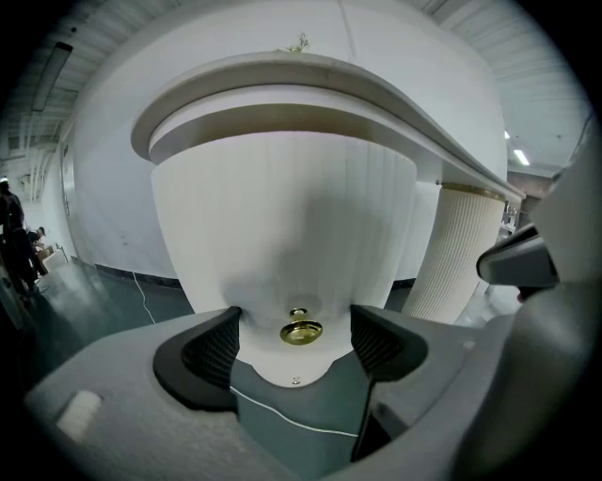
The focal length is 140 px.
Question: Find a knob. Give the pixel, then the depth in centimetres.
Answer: (301, 331), 7.6 cm

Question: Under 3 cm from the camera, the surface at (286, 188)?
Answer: Nope.

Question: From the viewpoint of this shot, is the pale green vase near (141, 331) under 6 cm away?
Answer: No pale green vase in this image.

